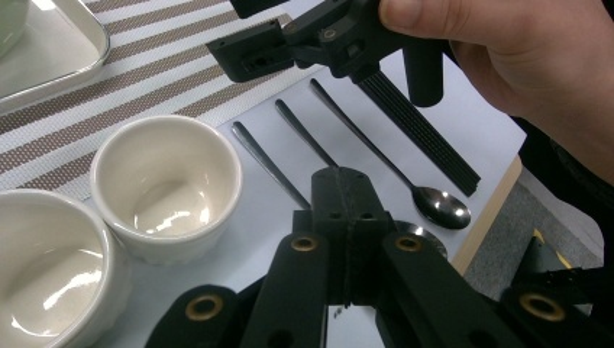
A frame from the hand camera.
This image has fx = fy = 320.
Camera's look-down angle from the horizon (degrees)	57
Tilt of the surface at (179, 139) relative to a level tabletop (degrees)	81
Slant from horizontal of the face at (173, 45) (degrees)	0
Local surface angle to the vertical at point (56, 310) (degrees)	87
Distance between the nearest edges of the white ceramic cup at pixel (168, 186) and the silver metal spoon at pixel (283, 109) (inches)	4
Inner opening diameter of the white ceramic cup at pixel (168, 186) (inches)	2
